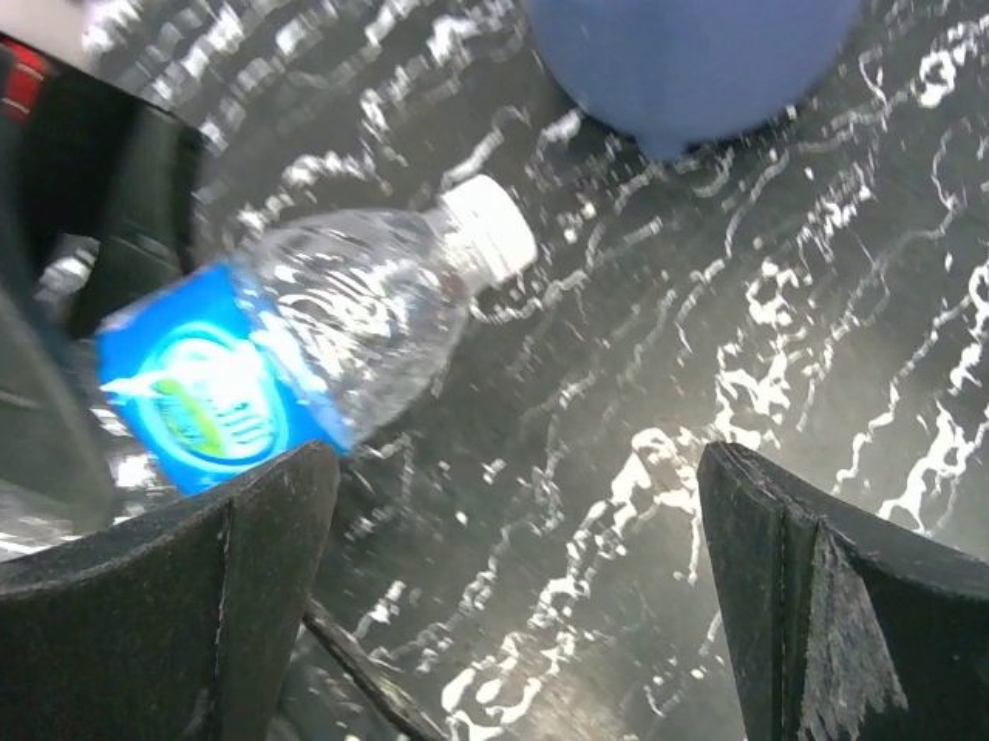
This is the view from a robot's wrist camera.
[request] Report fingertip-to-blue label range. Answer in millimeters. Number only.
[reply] 79
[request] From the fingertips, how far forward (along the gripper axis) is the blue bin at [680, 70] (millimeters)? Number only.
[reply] 265
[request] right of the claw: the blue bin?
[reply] yep
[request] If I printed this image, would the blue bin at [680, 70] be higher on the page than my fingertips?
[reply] yep
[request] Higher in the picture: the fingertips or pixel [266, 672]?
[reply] the fingertips
